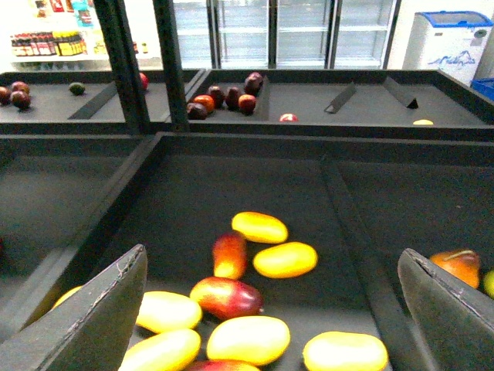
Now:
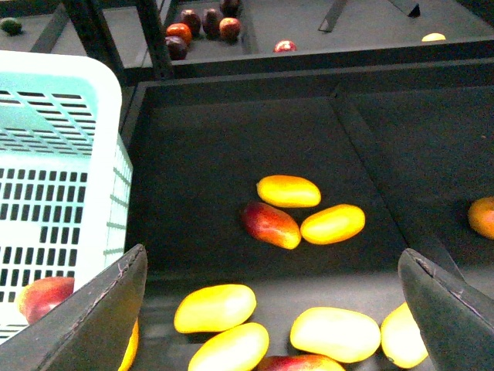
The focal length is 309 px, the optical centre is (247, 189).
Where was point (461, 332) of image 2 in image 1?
on the gripper
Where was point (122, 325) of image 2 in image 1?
on the gripper
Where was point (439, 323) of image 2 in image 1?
on the gripper
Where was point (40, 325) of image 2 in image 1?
on the gripper
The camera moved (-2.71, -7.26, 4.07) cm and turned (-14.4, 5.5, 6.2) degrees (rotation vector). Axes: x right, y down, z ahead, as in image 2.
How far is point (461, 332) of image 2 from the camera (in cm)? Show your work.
Match in image 1: it moves with the camera, so can't triangulate
Depth ≈ 7.4 cm
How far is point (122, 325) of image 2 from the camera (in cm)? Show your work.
Match in image 1: it moves with the camera, so can't triangulate
Depth ≈ 8.3 cm
